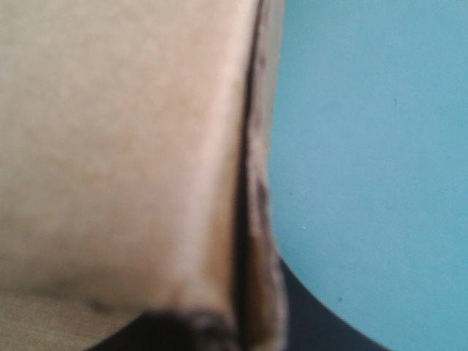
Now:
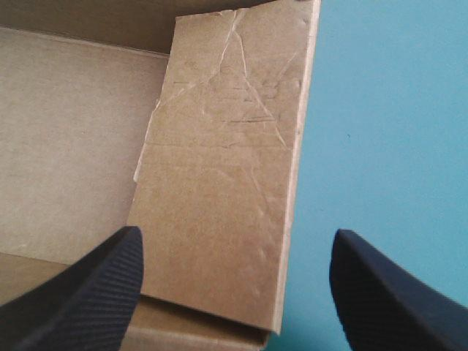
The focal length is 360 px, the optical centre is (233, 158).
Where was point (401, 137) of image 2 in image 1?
[451, 104]
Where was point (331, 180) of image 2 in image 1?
[376, 140]
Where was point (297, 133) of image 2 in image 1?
moved
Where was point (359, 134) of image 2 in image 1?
[408, 98]
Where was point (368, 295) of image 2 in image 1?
on the gripper
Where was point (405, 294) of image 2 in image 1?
on the gripper
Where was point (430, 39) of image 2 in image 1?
out of view
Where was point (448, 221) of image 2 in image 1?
out of view
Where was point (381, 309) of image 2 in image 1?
on the gripper
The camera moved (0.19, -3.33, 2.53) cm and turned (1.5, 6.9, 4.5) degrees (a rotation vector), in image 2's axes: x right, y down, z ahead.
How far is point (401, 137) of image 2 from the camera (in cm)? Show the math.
In image 1: (451, 104)
Lens distortion: small
Without the rotation = (451, 104) rotated by (-1.5, -6.9, -4.5) degrees = (391, 102)
Parallax in y = 102 − 137 = -35 px
Pixels from centre = 102 − 158 = -56 px
Depth = (focal length × move down − pixels from centre × move ahead) ÷ parallax = (360 × (-3.33) − (-56) × 2.53) ÷ (-35) = (-1198.8 − (-141.68)) ÷ (-35) = -1057.12 ÷ (-35) = 30.2 cm
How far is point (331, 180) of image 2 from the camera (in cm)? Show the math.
In image 1: (376, 140)
Lens distortion: small
Without the rotation = (376, 140) rotated by (-1.5, -6.9, -4.5) degrees = (326, 141)
Parallax in y = 141 − 180 = -39 px
Pixels from centre = 141 − 158 = -17 px
Depth = (focal length × move down − pixels from centre × move ahead) ÷ parallax = (360 × (-3.33) − (-17) × 2.53) ÷ (-39) = (-1198.8 − (-43.01)) ÷ (-39) = -1155.79 ÷ (-39) = 29.6 cm
